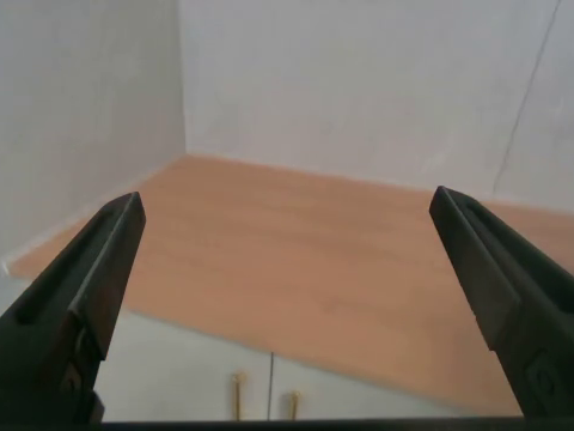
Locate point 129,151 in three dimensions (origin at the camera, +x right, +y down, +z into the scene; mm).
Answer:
(-356, -144, 855)

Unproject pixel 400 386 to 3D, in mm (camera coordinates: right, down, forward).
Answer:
(125, 190, 439)

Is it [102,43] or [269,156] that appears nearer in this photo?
[102,43]

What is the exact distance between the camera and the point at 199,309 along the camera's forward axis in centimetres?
51.1

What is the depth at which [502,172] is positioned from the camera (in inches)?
35.32

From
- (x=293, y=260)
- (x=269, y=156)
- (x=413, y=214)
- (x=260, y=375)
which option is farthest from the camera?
(x=269, y=156)

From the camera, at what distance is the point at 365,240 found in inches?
27.52

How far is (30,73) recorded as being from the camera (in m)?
0.58

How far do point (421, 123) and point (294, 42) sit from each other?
0.34 meters

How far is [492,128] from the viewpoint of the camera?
0.86 metres

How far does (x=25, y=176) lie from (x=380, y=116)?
2.374 feet

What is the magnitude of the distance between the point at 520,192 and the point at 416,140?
0.845 feet

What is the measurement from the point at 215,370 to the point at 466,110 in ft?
2.38

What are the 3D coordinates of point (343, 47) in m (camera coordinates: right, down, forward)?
(0.120, -0.362, 0.851)

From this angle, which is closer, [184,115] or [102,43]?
[102,43]

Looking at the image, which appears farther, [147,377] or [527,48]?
[527,48]

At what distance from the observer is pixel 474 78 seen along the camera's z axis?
2.695 feet

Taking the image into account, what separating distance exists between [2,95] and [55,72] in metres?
0.11

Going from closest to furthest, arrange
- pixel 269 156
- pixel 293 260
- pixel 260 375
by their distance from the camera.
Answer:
pixel 260 375 → pixel 293 260 → pixel 269 156

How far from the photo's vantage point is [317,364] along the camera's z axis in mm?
455

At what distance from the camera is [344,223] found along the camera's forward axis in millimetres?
746

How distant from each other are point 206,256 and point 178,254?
1.78 inches

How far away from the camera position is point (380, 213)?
792mm
